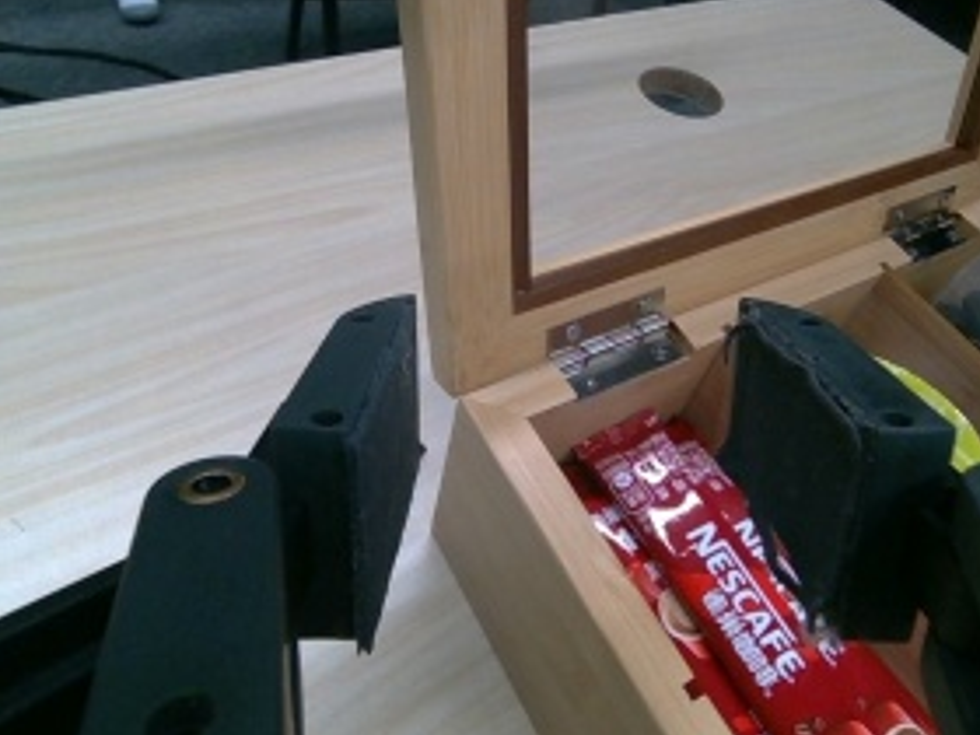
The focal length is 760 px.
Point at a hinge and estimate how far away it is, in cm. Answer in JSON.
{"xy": [614, 344], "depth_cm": 20.1}
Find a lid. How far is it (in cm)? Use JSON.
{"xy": [733, 120], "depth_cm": 20.9}
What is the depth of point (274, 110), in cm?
36.0
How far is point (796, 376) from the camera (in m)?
0.073
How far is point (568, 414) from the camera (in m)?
0.193
